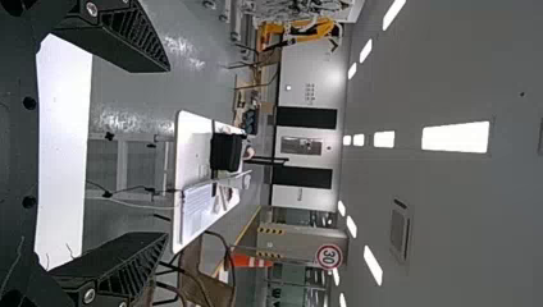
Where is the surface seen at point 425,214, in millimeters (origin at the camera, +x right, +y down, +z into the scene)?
(1865, 751, 3338)

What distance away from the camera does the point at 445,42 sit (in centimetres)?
319.3

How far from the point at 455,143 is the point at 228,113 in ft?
9.878

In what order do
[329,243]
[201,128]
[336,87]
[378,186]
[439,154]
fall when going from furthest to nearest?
1. [336,87]
2. [329,243]
3. [378,186]
4. [439,154]
5. [201,128]

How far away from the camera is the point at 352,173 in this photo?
321.03 inches

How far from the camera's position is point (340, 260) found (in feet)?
15.780

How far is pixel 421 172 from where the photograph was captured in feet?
11.599

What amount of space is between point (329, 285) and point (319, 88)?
23.143 ft

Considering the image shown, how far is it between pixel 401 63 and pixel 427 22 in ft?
3.157

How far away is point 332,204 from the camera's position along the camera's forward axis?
10.201 m

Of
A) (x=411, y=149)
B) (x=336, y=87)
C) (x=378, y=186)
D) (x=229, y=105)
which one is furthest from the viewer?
(x=336, y=87)

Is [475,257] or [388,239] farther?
[388,239]

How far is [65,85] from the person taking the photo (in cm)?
50.2

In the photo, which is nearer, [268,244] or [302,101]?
[268,244]

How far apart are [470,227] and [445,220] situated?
44.4cm

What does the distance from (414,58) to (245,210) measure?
4.897m

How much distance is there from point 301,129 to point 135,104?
8.777m

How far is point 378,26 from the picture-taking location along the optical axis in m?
6.458

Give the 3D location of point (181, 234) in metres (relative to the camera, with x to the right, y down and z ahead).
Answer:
(-0.385, 0.350, 1.173)

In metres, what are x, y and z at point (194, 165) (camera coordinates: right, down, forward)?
(-0.363, 0.062, 1.293)

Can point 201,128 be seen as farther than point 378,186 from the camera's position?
No

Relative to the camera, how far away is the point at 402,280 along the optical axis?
3.843 meters

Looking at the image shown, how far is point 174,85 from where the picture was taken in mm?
2559
